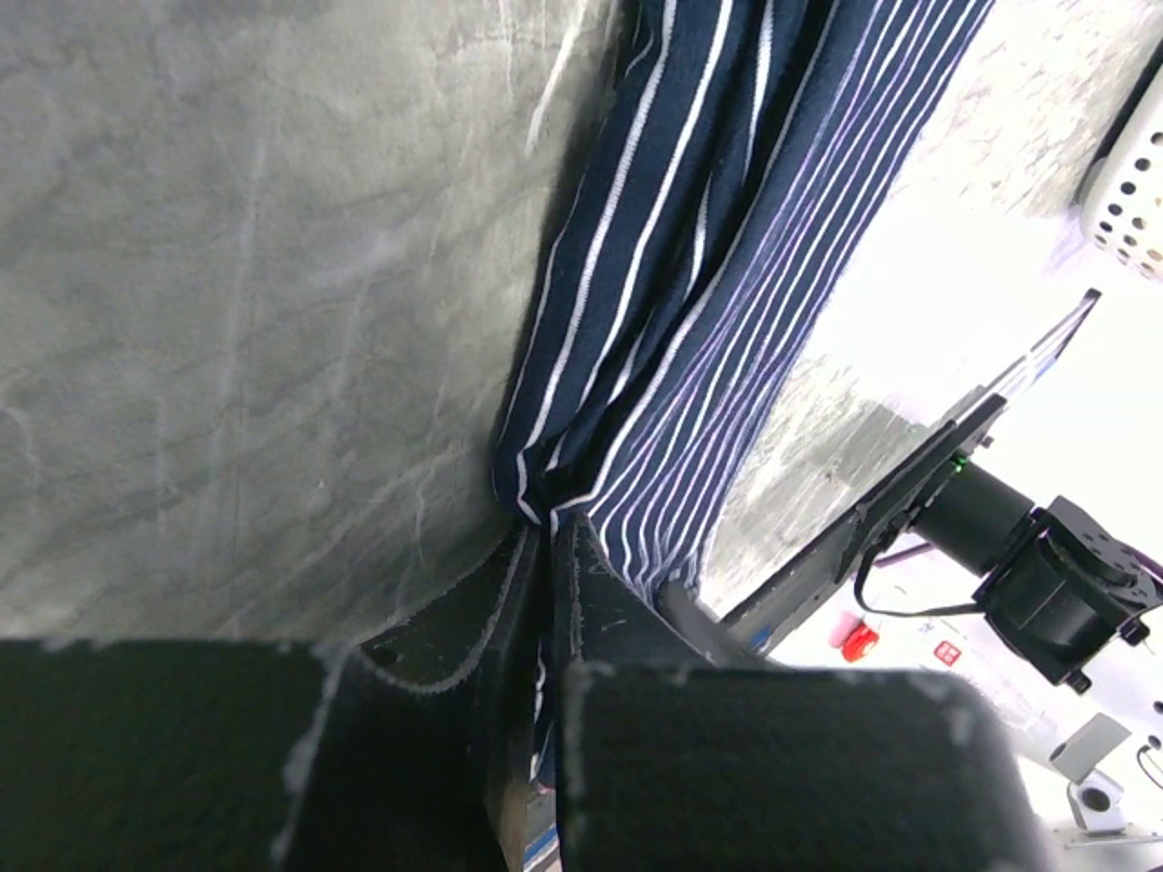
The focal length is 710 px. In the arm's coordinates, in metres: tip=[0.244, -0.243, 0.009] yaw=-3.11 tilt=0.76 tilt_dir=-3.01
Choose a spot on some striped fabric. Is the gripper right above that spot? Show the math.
Striped fabric: at (765, 118)
Spot straight below the gripper: (537, 512)
Gap right in the image ≈ 0.038 m
Gap up in the image ≈ 0.077 m
Image right, in the arm's axes = (cos(yaw), sin(yaw)) = (cos(-3.11), sin(-3.11)) = (-1.000, -0.032)
Image up, in the arm's axes = (-sin(yaw), cos(yaw)) = (0.032, -1.000)
Move = gap right · image right + gap up · image up = 0.038 · (-1.000, -0.032) + 0.077 · (0.032, -1.000) = (-0.036, -0.078) m
Goal = tip + move = (0.244, -0.243) + (-0.036, -0.078) = (0.208, -0.321) m
Length of the move = √((-0.036)² + (-0.078)²) = 0.086 m
Lined up (within 0.02 m)? 0.086 ≥ 0.02, so no
